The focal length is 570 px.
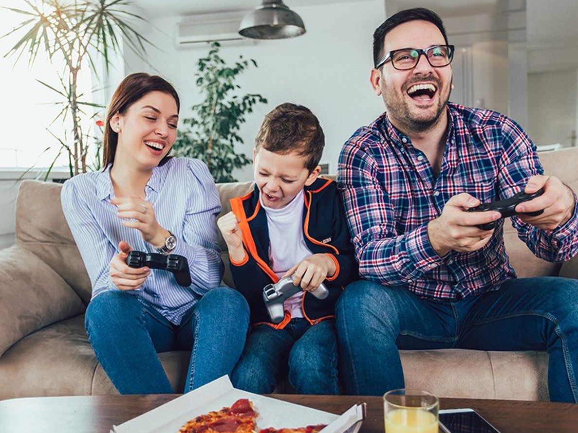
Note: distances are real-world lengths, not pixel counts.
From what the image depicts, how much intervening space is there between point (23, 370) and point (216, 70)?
3.90 meters

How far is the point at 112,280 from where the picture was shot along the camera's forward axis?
1.44 metres

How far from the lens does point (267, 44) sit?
5.32 meters

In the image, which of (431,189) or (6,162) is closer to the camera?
(431,189)

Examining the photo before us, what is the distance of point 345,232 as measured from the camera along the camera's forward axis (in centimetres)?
156

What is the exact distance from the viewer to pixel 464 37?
5.95 metres

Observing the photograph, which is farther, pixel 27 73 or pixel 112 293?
pixel 27 73

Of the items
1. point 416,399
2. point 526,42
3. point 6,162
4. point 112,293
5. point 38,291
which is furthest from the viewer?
point 526,42

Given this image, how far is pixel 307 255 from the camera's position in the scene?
1546mm

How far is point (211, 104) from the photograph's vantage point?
4869 millimetres

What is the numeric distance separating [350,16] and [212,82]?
1.44 meters

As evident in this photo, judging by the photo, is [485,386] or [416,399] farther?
[485,386]

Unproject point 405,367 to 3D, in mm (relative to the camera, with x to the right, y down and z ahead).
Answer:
(287, 374, 1409)

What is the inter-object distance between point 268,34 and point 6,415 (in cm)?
307

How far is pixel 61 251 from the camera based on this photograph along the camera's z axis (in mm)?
1971

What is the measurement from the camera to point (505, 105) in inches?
235

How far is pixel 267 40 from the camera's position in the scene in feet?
17.6

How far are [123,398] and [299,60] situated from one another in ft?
15.3

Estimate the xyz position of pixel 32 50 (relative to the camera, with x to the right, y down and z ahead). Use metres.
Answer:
(-1.15, -0.74, 2.49)

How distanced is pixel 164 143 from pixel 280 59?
12.9 ft

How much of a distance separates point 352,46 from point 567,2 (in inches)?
69.9

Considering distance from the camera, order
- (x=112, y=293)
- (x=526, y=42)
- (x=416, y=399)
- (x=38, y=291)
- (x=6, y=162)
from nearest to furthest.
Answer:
1. (x=416, y=399)
2. (x=112, y=293)
3. (x=38, y=291)
4. (x=6, y=162)
5. (x=526, y=42)

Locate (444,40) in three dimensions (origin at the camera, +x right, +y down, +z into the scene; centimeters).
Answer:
(41, -47, 153)
